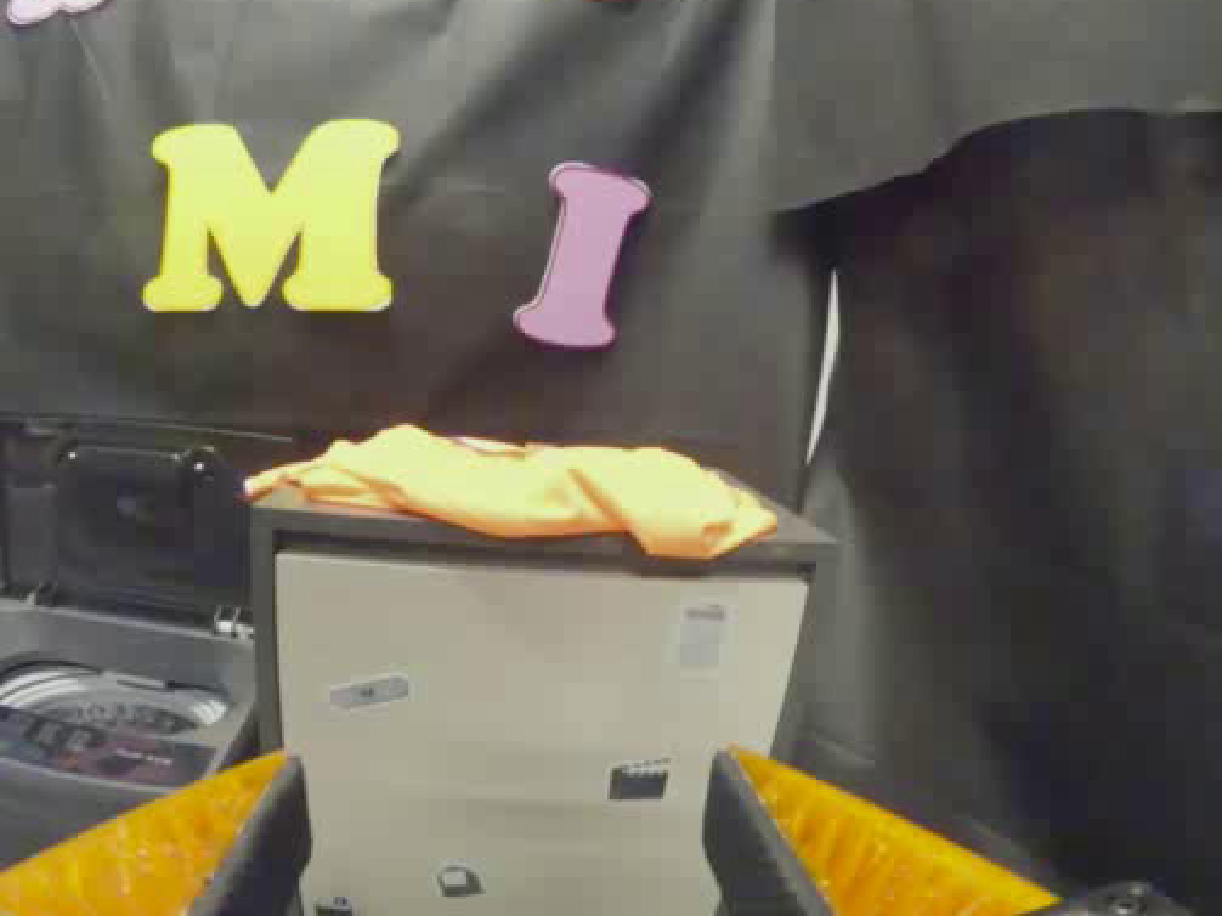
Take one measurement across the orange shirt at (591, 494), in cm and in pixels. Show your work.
Physical size ≈ 35.6 cm
Endpoints: (311, 458), (778, 519)
Apparent size = √((778 − 311)² + (519 − 458)²) = 471 px
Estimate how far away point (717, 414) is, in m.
1.102
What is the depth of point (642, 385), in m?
1.128
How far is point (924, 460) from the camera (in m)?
0.896
